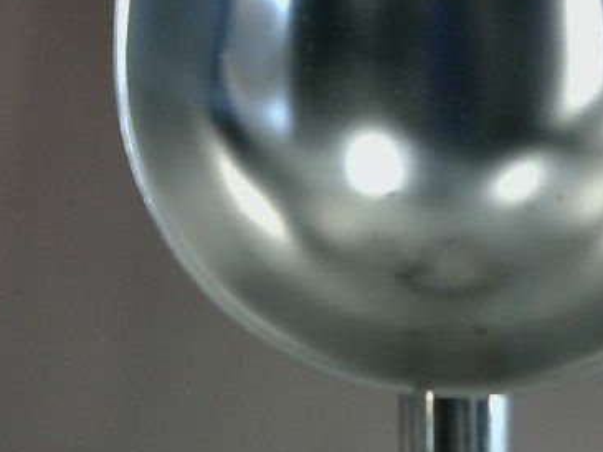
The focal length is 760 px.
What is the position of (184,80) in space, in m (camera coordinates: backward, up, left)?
(-0.120, 0.023, 0.018)

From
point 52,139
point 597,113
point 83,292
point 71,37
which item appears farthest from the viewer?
point 83,292

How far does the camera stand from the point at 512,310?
11.1 centimetres

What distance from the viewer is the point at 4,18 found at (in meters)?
0.339

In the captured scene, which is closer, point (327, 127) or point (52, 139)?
point (327, 127)

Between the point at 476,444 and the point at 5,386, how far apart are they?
39.0cm

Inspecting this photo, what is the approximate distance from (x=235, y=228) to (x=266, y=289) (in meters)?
0.011

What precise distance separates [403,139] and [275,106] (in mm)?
21

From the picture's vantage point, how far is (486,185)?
11.5 centimetres

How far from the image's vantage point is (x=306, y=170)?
11.9 cm

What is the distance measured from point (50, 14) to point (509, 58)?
0.879 ft

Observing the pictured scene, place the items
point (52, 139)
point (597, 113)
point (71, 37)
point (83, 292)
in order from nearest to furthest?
point (597, 113), point (71, 37), point (52, 139), point (83, 292)

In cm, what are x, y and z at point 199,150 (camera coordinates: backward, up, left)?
(-12.0, 1.2, 1.6)

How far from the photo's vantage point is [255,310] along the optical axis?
116mm

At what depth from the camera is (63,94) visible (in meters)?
0.357

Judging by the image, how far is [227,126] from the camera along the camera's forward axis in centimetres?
12.0

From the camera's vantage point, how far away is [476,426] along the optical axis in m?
0.107

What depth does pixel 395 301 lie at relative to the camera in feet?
0.375

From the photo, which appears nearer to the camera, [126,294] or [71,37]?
[71,37]

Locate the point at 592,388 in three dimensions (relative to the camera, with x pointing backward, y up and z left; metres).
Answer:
(-0.449, -0.098, -0.175)

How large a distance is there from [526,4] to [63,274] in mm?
333

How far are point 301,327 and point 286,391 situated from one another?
0.343 m

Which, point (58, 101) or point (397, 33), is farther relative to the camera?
point (58, 101)
